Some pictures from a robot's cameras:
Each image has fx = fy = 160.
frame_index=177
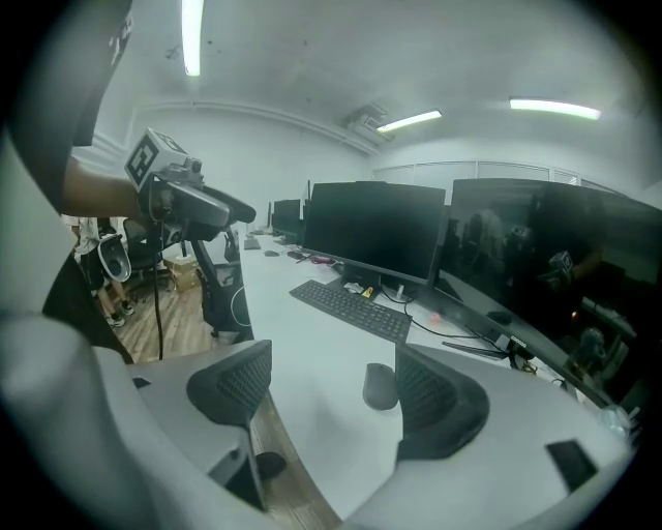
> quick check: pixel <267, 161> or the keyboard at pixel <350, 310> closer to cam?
keyboard at pixel <350, 310>
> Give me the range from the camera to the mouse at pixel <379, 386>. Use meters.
0.244
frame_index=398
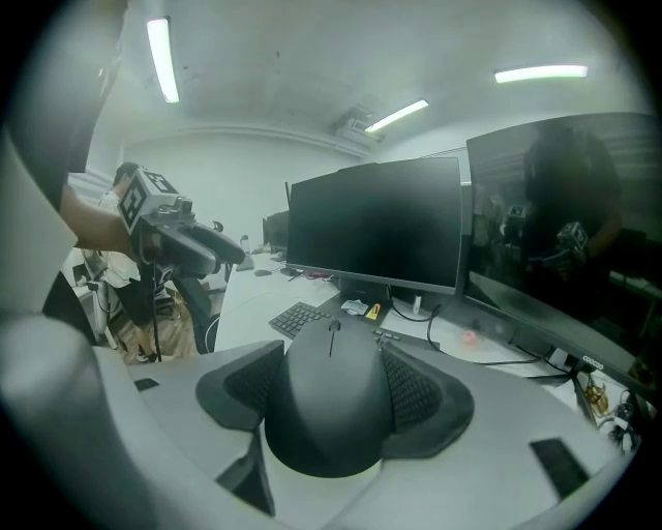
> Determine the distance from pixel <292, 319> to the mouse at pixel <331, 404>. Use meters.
0.395
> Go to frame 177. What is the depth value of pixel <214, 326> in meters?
0.830
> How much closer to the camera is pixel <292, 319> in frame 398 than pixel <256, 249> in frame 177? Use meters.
0.746
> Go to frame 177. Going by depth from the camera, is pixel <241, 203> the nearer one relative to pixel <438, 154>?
yep
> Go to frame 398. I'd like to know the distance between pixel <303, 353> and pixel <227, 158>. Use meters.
3.470
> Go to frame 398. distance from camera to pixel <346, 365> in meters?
0.076
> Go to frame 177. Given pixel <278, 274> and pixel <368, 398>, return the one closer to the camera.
pixel <368, 398>
